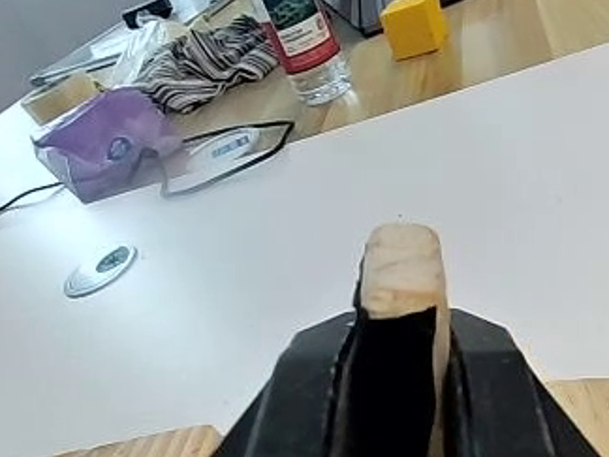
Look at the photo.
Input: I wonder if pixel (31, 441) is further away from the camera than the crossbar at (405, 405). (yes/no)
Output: Yes
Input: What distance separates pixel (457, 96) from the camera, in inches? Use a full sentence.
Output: The z-distance from the camera to pixel (457, 96) is 17.6 inches.
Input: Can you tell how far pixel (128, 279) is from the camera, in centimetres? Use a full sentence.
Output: The estimated depth of pixel (128, 279) from the camera is 43.7 centimetres.
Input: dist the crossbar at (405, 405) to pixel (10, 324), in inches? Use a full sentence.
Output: The real-world distance between the crossbar at (405, 405) and pixel (10, 324) is approximately 17.8 inches.
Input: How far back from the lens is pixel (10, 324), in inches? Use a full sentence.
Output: From where the picture was taken, pixel (10, 324) is about 18.1 inches away.
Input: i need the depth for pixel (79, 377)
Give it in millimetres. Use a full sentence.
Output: Pixel (79, 377) appears at a camera distance of 359 millimetres.
